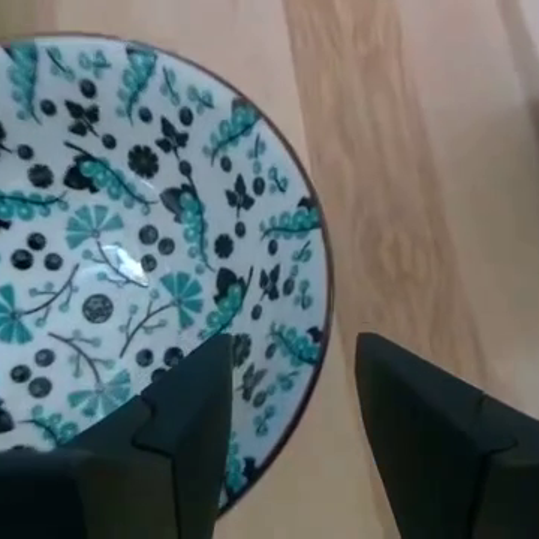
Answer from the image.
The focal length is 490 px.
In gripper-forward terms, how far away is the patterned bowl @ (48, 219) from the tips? 1.7 inches
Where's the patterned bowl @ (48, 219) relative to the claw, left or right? left
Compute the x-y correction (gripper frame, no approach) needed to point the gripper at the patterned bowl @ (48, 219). 2.8 inches to the left / 0.9 inches up
